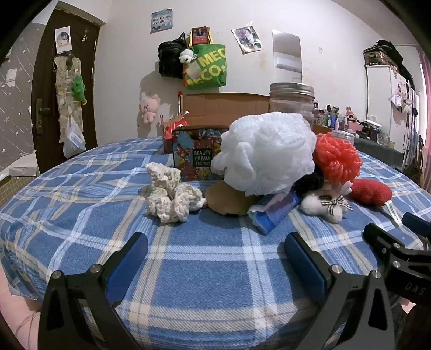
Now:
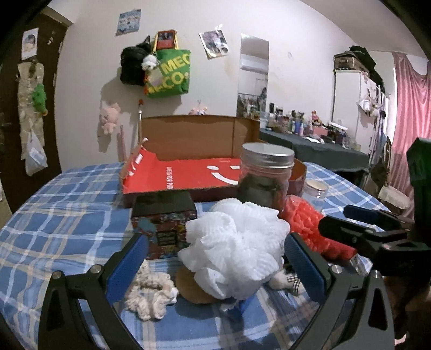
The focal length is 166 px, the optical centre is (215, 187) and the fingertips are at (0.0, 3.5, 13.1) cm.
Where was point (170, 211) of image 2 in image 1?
[208, 127]
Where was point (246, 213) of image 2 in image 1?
[273, 115]
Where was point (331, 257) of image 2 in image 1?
[363, 199]
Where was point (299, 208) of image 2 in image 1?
[325, 137]
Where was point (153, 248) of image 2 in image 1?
[187, 169]
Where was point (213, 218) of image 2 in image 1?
[244, 119]
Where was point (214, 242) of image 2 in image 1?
[245, 128]
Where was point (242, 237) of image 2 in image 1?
[270, 122]
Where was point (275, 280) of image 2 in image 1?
[309, 203]
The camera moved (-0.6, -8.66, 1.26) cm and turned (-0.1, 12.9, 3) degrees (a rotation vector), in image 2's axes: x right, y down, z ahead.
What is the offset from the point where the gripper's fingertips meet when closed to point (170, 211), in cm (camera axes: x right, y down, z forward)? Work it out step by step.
In image 1: (208, 127)
Lens distortion: small
Corrected for the turn = (208, 127) rotated by (0.1, -12.9, -3) degrees = (166, 126)
Shift in y = 126 − 211 = -85 px
Pixels from centre = 126 − 187 = -61 px
Depth = (focal length × move down − pixels from centre × move ahead) / shift = (166 × (-8.66) − (-61) × 1.26) / (-85) = (-1437.56 − (-76.86)) / (-85) = -1360.7 / (-85) = 16.0 cm
Right of the camera ≈ -4.5 cm
Down from the camera ≈ 2.5 cm
Offset = (right, down, depth) − fingertips = (-4.5, 2.5, 16.0) − (0.0, 3.5, 13.1) = (-4.5, -1.0, 2.9) cm
Between the fingers? no
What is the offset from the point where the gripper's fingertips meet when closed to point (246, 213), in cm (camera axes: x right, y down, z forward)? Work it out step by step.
In image 1: (273, 115)
Lens distortion: too large to triangulate
Depth by eye ≈ 12.7 cm
Right of the camera = (x − centre x) × depth / focal length = (246 − 215) × 12.7 / 166 = 2.4 cm
Down from the camera = (y − centre y) × depth / focal length = (213 − 187) × 12.7 / 166 = 2.0 cm
Offset = (right, down, depth) − fingertips = (2.4, 2.0, 12.7) − (0.0, 3.5, 13.1) = (2.4, -1.5, -0.4) cm
Between the fingers? maybe
